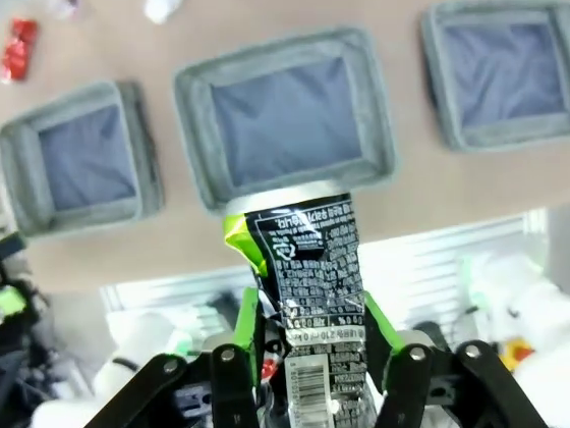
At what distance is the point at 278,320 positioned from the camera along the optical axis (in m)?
0.123

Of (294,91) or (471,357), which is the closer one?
(471,357)

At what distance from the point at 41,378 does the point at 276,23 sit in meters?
2.458

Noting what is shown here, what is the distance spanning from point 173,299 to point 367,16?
0.686 metres

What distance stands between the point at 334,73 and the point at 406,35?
0.132m

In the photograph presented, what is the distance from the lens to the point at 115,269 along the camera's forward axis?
25.24 inches

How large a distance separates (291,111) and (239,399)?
1.666ft

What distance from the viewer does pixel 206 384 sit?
9.4 centimetres

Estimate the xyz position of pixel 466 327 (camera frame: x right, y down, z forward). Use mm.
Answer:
(385, 241, 699)

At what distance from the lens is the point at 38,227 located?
59.0cm

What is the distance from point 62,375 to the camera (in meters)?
1.840

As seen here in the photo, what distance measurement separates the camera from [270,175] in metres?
0.576

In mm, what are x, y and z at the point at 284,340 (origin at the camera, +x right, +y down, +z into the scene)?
(0, 43, 122)

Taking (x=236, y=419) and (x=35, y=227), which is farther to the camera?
(x=35, y=227)

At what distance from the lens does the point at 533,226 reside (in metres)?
0.711

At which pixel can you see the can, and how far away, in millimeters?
(303, 256), 122 millimeters

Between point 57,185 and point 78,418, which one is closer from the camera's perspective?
point 78,418

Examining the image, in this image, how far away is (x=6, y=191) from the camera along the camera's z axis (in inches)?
21.16
